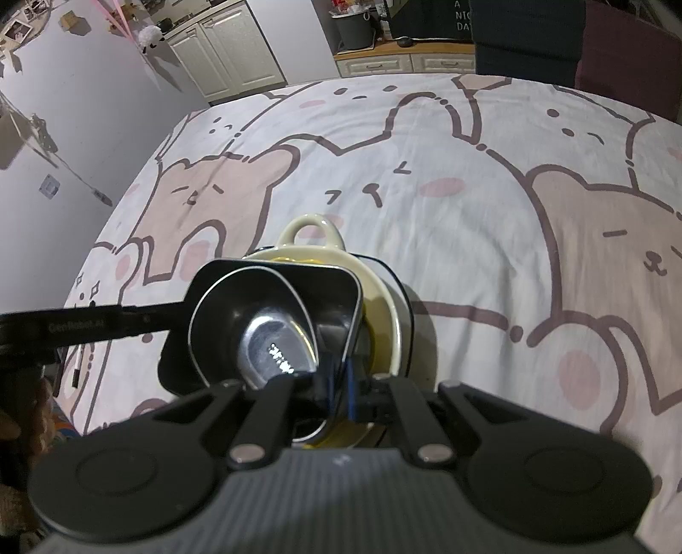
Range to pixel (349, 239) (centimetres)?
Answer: 31.7 centimetres
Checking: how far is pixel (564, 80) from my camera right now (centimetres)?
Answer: 69.3 centimetres
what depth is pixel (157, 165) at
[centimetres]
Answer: 55.8 centimetres
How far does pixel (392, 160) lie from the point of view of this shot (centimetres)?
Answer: 35.3 centimetres
